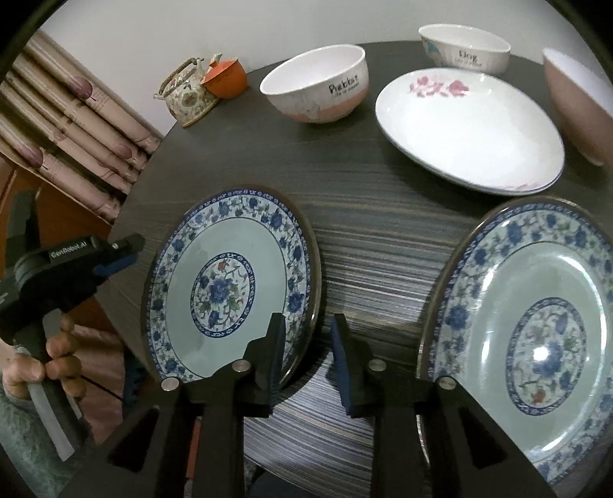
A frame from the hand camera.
<question>Identify the one closer to the camera: pixel [177, 328] or pixel [348, 79].</question>
<answer>Pixel [348, 79].</answer>
<question>In three-dimensional space, how far apart are the blue floral plate at [230, 291] and pixel [250, 237] in centimetres?</question>
<answer>4.7 centimeters.</answer>
<question>What's the z-distance of the blue floral plate at [230, 291] from the camera in centimetres?</question>
<answer>18.4 centimeters.</answer>
<question>What's the camera's distance to pixel [250, 237] in centimetres?</question>
<answer>18.9 centimeters.</answer>
<question>Say which is nearer to the lens: pixel [152, 267] or pixel [467, 384].</question>
<answer>Pixel [467, 384].</answer>
<question>Please report the distance between the lens and pixel [458, 107]. Use centimetres.</question>
<answer>16.1 centimeters.</answer>
<question>how far away is pixel [300, 151] from the camera in this shot
Use centimetres.</question>
<answer>22.2 centimeters.</answer>
